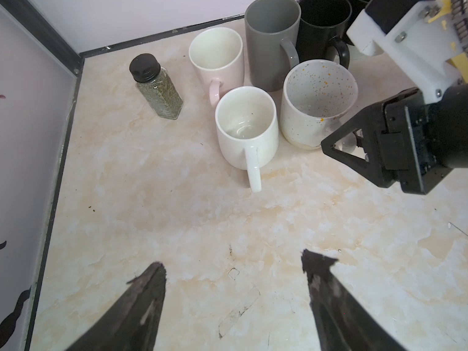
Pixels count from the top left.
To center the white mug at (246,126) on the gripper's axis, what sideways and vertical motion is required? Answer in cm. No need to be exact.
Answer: Right 3 cm, down 3 cm
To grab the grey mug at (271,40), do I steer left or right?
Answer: Right
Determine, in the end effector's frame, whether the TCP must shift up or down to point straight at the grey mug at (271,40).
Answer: Up
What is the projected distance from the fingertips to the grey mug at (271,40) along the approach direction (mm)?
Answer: About 261 mm
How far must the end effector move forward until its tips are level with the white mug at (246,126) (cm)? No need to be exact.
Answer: About 28 cm
